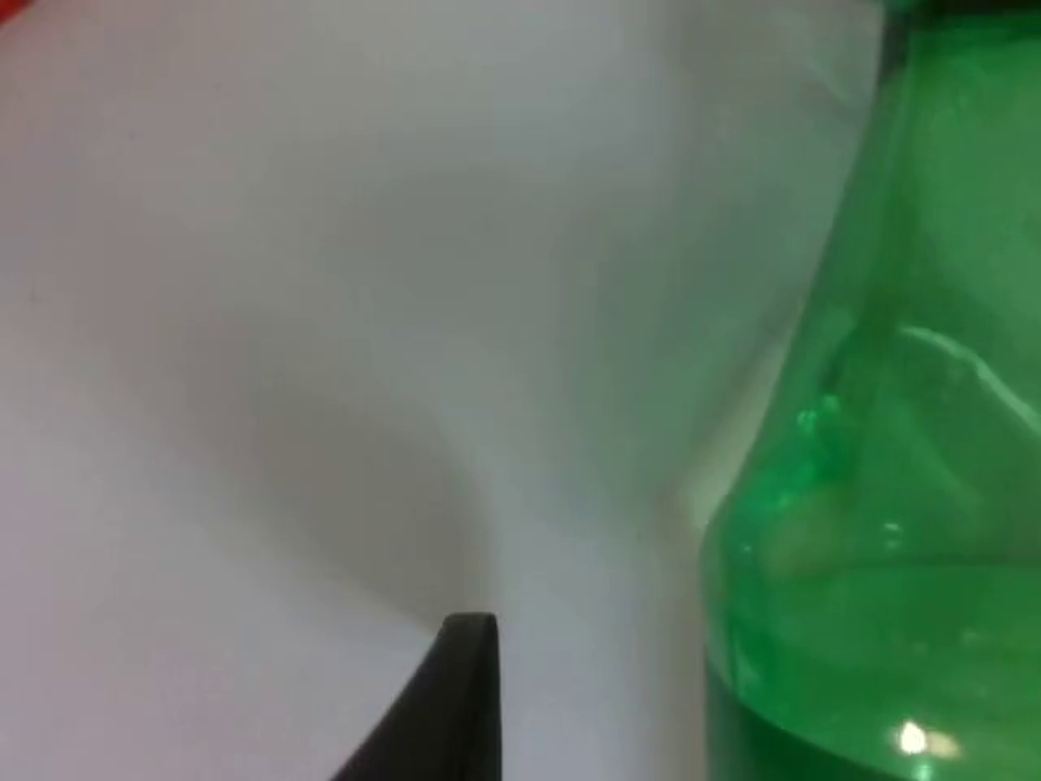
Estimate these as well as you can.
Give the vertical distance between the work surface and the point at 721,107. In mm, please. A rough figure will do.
0

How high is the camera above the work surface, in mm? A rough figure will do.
130

